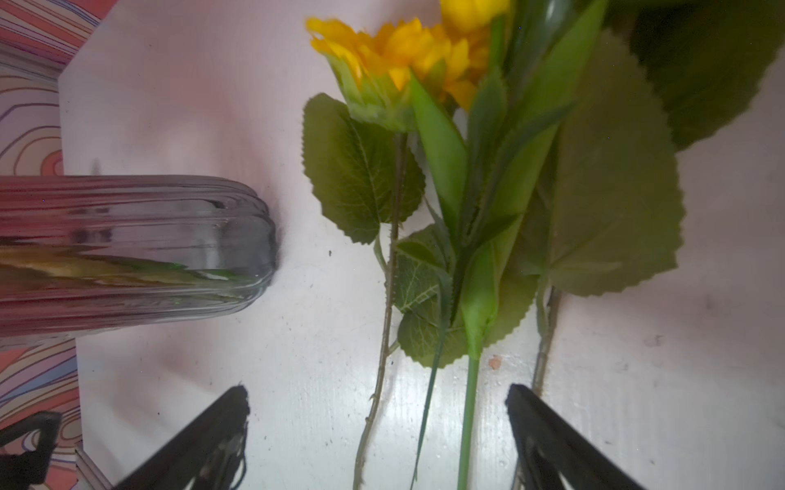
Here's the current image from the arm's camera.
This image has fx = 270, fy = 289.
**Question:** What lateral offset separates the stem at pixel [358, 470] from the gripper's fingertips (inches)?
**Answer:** 0.6 in left

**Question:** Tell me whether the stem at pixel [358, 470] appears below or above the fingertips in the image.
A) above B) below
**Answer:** B

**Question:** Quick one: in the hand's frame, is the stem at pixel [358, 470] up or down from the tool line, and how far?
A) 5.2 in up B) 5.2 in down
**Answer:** B

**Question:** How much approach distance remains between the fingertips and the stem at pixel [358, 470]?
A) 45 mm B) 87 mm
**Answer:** A

